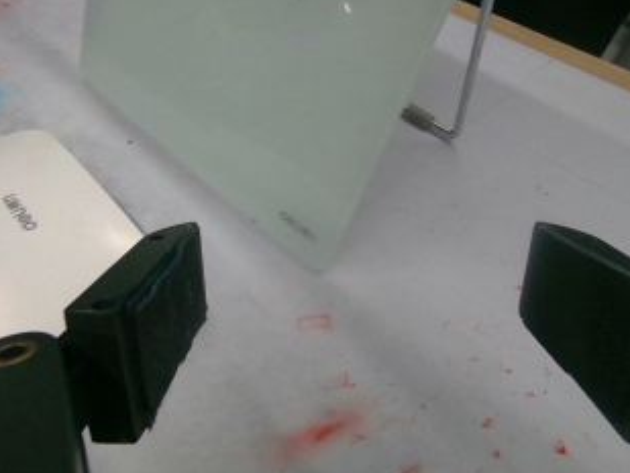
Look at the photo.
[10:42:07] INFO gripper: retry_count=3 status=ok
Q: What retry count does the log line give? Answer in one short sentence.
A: The log line gives a retry count of 3.
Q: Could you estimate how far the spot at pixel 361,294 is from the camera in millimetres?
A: approx. 197 mm
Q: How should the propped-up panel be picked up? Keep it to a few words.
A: Gently, holding both side edges.
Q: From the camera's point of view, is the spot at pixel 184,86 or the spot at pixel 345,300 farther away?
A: the spot at pixel 184,86
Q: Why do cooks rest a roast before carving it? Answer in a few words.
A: So it keeps more juice.
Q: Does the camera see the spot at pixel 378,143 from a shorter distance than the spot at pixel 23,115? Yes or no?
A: yes
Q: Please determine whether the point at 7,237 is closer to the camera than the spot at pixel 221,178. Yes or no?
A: yes
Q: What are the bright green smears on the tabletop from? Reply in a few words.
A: The smears are red, not green.
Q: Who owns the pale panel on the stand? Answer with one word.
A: Unknown
